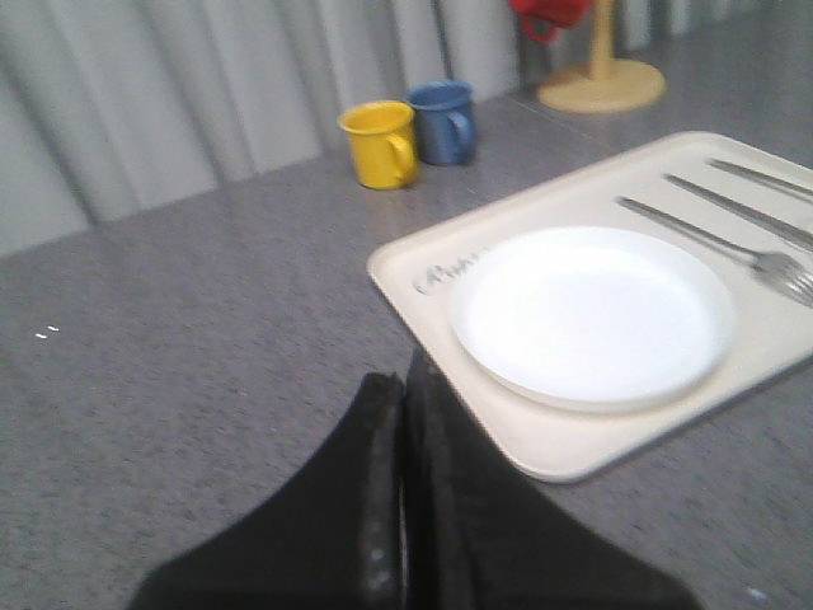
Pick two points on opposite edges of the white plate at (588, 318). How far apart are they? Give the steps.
Physical span ≈ 18.2 cm
Edge pixels: (452, 306), (734, 332)
Span in pixels = √((734 - 452)² + (332 - 306)²) = 283 px
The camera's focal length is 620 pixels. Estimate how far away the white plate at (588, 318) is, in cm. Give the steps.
Depth = focal length × physical span / span in pixels = 620 × 18.2 / 283 = 39.9 cm
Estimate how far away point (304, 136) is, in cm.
73.3
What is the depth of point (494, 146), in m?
0.69
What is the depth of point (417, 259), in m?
0.53
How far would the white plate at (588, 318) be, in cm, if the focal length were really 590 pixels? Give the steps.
Depth = focal length × physical span / span in pixels = 590 × 18.2 / 283 = 37.9 cm
